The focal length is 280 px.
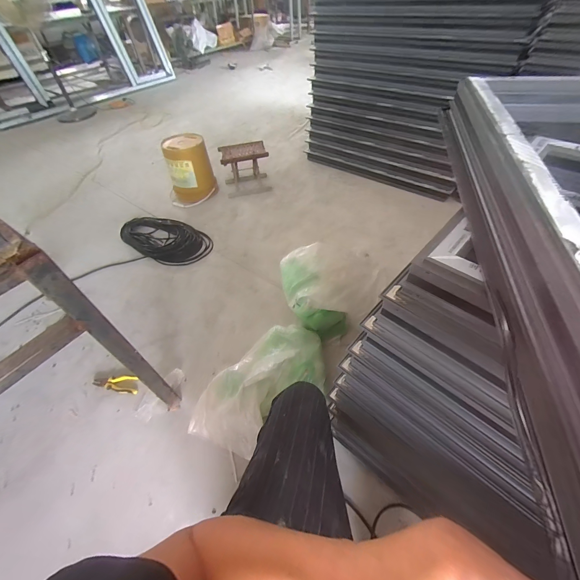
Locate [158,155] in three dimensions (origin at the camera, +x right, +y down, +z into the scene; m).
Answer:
(-1.109, -1.134, 2.404)

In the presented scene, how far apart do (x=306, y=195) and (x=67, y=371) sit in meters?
1.613

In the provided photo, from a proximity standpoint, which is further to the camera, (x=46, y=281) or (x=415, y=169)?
(x=415, y=169)

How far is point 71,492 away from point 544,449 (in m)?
1.169

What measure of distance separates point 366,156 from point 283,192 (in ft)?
2.087

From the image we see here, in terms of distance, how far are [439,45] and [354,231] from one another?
3.303 ft

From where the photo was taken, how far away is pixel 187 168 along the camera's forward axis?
1.783 m

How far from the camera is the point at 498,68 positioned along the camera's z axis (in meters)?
1.348

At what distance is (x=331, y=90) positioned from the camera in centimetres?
185.8

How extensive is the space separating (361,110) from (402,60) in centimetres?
33.1

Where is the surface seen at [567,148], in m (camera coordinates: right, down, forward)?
(0.527, -0.268, 0.541)

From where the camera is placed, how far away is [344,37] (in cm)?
163.5

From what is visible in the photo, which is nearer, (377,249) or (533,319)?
(533,319)

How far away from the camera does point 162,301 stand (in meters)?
1.332

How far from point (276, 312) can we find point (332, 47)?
162.4 centimetres

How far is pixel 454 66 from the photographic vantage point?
146.5 cm

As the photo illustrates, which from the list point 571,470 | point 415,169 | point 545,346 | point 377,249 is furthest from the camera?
point 415,169

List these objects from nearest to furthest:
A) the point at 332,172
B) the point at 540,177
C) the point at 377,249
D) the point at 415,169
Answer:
1. the point at 540,177
2. the point at 377,249
3. the point at 415,169
4. the point at 332,172

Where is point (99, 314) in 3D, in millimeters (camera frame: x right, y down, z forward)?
(-440, 58, 657)

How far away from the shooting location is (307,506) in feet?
1.530

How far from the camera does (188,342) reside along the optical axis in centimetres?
118.8

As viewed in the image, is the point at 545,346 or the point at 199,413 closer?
the point at 545,346

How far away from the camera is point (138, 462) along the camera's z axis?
0.912 meters
